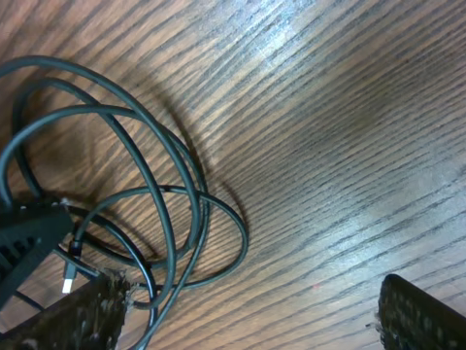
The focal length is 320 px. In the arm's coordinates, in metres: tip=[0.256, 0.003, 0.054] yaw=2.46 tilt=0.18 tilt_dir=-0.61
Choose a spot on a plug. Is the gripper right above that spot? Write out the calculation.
Plug: pixel (74, 249)
Spot straight below the gripper: (283, 189)
Error right in the picture ≈ -0.126 m
Error up in the picture ≈ -0.052 m
Picture right, in the arm's axes = (cos(yaw), sin(yaw)) = (cos(2.46), sin(2.46)) = (-0.777, 0.630)
Picture up, in the arm's axes = (-sin(yaw), cos(yaw)) = (-0.630, -0.777)
Move = error right × picture right + error up × picture up = -0.126 × (-0.777, 0.630) + (-0.052) × (-0.630, -0.777) = (0.131, -0.039) m
Target = tip + move = (0.256, 0.003) + (0.131, -0.039) = (0.387, -0.036) m
Length of the move = √(0.131² + (-0.039)²) = 0.137 m
Lined up (within 0.02 m)? 0.137 ≥ 0.02, so no
